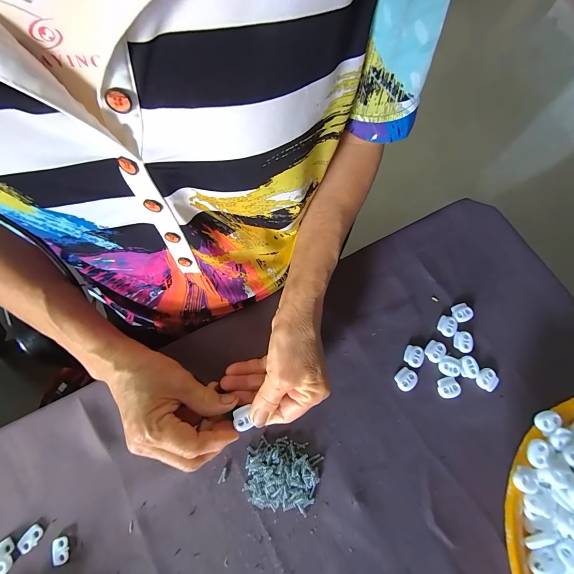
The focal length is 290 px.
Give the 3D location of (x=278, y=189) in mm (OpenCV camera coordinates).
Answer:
(-6, -67, 201)

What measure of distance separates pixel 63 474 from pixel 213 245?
0.249 meters

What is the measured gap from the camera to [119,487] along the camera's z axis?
0.260 metres

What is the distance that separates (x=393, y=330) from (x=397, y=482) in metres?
0.142

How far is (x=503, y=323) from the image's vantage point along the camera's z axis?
31.8cm

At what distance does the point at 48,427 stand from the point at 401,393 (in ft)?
1.109

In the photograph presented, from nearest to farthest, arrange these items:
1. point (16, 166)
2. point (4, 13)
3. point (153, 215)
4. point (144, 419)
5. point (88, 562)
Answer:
1. point (4, 13)
2. point (16, 166)
3. point (153, 215)
4. point (144, 419)
5. point (88, 562)

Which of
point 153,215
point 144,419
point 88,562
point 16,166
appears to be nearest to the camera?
point 16,166

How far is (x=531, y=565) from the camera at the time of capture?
0.229 metres

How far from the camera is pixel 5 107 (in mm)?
132

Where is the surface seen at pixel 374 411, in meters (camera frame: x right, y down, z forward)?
(0.087, 0.123, 0.289)

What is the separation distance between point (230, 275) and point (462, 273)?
0.872 feet

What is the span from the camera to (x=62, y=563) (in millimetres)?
240

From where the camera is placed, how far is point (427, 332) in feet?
1.037

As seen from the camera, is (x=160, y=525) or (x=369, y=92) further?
(x=160, y=525)

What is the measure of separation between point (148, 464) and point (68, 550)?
0.085 m

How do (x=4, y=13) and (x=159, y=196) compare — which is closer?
(x=4, y=13)

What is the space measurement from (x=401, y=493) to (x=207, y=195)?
0.304m

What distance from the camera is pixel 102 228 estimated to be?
0.206 m

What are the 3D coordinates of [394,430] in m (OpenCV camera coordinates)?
(0.105, 0.140, 0.285)

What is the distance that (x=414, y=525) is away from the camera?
0.849 ft

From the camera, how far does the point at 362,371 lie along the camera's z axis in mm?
300

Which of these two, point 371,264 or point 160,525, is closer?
point 160,525
